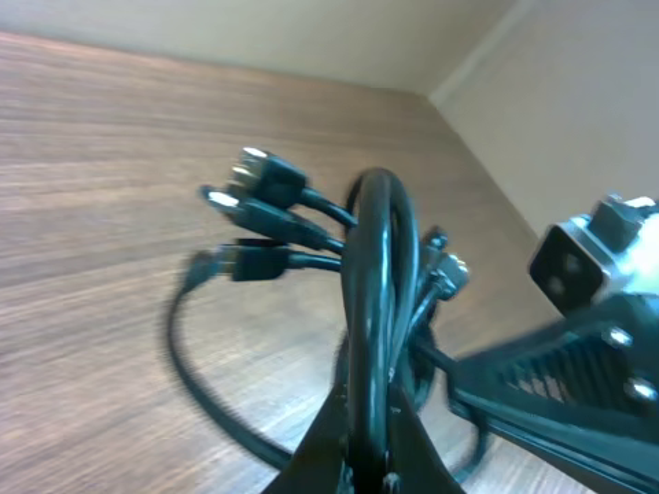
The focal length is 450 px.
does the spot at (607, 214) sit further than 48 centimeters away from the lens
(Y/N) N.
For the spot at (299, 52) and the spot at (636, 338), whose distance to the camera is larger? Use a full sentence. Ranking the spot at (299, 52) and the spot at (636, 338) by depth, the farther comes out as the spot at (299, 52).
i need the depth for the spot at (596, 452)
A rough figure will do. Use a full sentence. The distance between the lens and the spot at (596, 452) is 13 centimeters.
